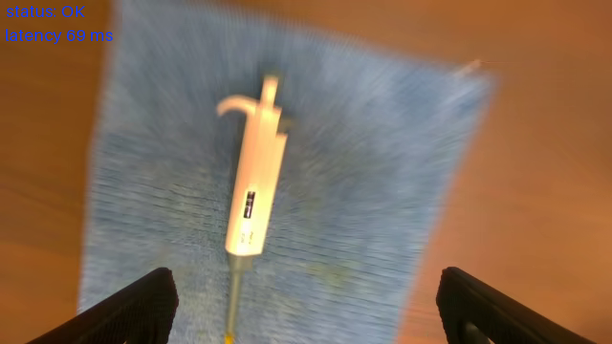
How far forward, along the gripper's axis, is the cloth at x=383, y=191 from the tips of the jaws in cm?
15.9 centimetres
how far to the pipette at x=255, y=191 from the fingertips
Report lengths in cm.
14.4 centimetres
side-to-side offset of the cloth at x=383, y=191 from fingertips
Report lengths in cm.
Right by 6.0 centimetres
